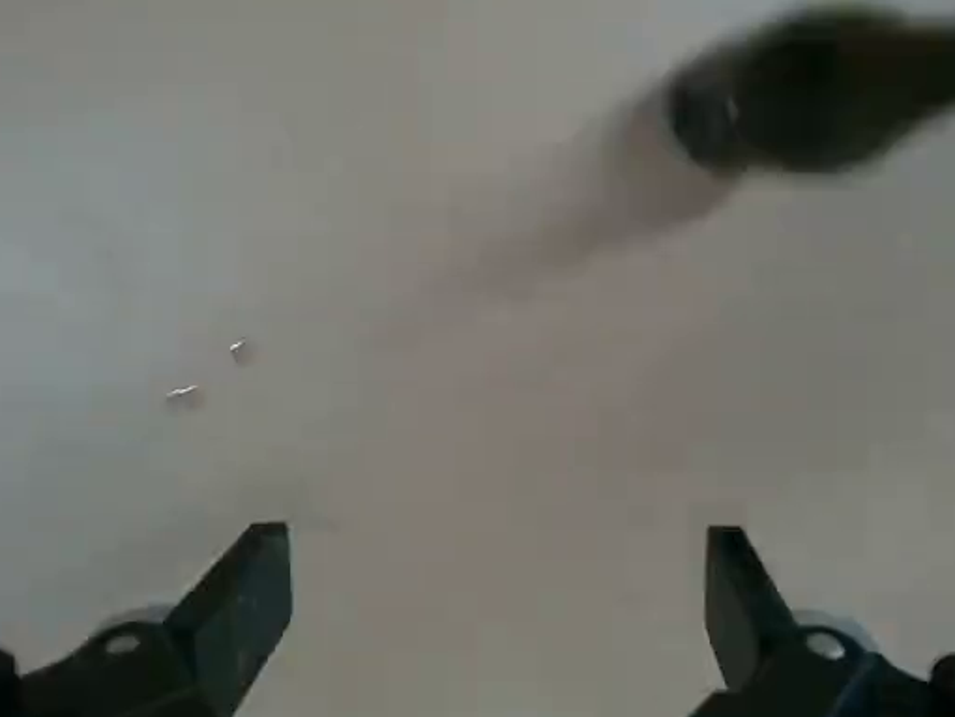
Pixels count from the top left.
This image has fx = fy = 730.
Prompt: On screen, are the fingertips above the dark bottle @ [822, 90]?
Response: No

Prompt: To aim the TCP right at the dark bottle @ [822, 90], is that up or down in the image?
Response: Up

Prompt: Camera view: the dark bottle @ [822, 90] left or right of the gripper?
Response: Right

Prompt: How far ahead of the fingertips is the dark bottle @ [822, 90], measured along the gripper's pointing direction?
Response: 18.1 cm

